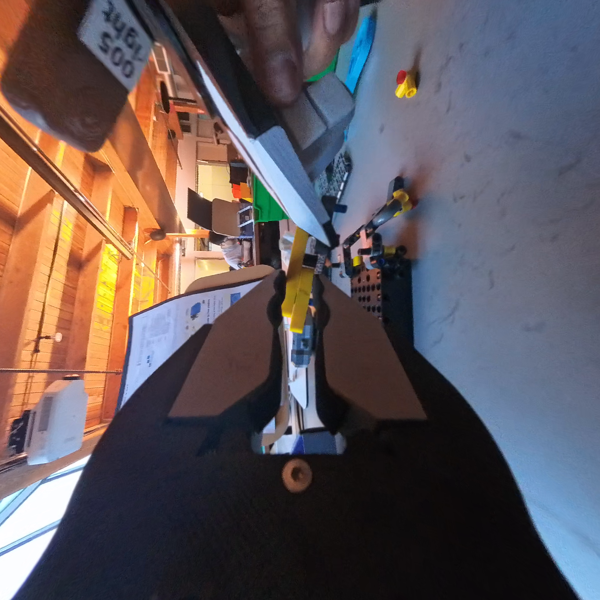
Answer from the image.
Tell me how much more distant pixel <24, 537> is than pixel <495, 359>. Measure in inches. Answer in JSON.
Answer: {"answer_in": 143.2}
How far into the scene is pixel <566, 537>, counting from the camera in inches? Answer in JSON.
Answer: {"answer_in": 3.8}
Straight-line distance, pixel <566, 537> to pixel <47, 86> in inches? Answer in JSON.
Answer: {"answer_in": 11.4}
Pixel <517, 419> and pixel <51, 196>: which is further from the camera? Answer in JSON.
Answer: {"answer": "pixel <51, 196>"}
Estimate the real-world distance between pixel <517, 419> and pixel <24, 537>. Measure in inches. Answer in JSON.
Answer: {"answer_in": 259.0}
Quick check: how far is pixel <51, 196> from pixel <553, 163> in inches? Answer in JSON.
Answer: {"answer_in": 187.7}
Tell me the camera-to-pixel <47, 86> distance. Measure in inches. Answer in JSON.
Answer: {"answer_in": 4.5}
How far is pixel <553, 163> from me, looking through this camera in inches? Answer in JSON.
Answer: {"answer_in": 3.9}
